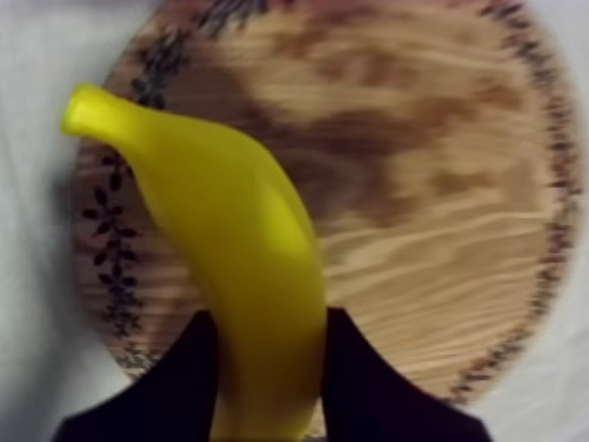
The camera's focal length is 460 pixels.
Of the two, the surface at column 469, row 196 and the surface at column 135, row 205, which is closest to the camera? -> I'd say the surface at column 135, row 205.
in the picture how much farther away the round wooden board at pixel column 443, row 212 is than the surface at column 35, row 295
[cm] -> The round wooden board at pixel column 443, row 212 is farther by 3.8 cm.
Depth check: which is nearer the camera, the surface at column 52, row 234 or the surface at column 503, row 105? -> The nearer one is the surface at column 52, row 234.
